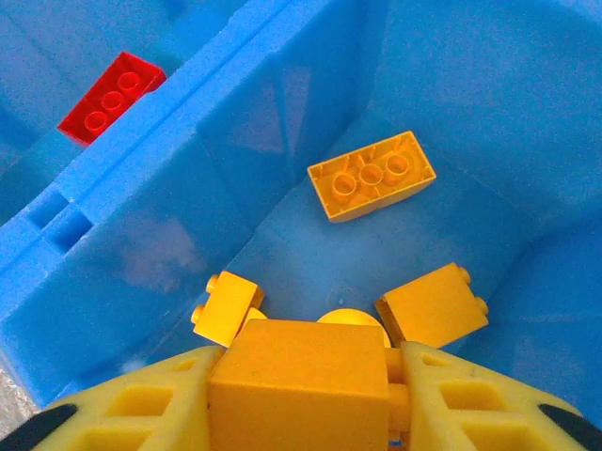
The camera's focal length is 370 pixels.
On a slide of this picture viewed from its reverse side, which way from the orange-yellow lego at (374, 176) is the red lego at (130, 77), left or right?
Right
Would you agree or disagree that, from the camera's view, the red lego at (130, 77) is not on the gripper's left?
Disagree
